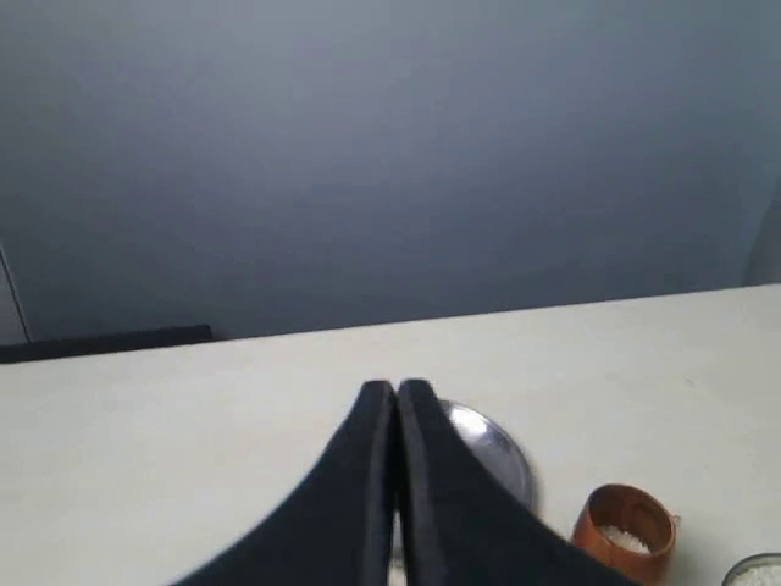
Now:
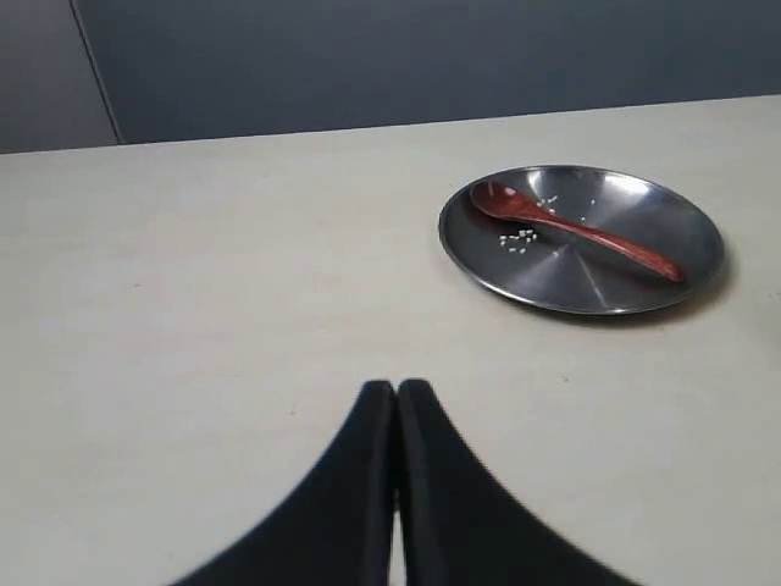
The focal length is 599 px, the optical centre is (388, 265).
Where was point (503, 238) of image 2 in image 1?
hidden
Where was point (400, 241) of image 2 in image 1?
[287, 479]
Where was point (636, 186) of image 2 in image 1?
[475, 422]
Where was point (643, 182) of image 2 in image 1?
[480, 417]
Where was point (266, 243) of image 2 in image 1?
[169, 486]
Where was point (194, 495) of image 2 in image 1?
out of view
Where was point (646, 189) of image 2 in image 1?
[482, 426]
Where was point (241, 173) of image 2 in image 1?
[146, 397]
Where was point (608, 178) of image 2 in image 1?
[454, 412]
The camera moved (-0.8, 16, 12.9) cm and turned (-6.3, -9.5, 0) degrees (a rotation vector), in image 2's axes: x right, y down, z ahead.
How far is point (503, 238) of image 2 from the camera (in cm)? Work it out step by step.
Match in image 1: hidden, so can't triangulate
Estimated depth ≈ 47.2 cm
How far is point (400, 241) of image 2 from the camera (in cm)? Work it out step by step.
Match in image 1: (287, 479)
Lens distortion: small
Without the rotation = (287, 479) rotated by (6.3, 9.5, 0) degrees = (389, 405)
Disparity in y = 405 − 241 = 164 px
Pixels from centre = 405 − 265 = 140 px
Depth = (focal length × move down − pixels from centre × move ahead) ÷ disparity = (599 × 16 − 140 × 12.9) ÷ 164 = (9584 − 1806) ÷ 164 = 7778 ÷ 164 = 47.4 cm
